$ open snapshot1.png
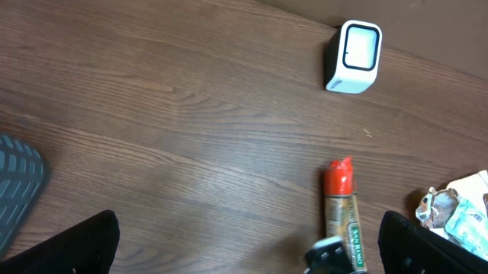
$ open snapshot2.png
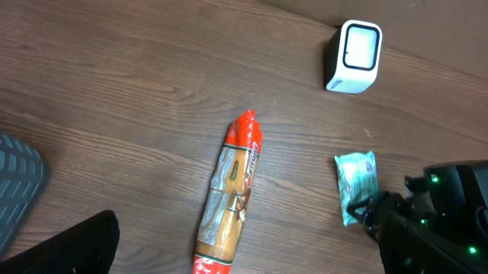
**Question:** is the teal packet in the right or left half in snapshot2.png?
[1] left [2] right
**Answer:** 2

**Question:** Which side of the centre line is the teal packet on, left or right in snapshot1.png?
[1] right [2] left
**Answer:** 1

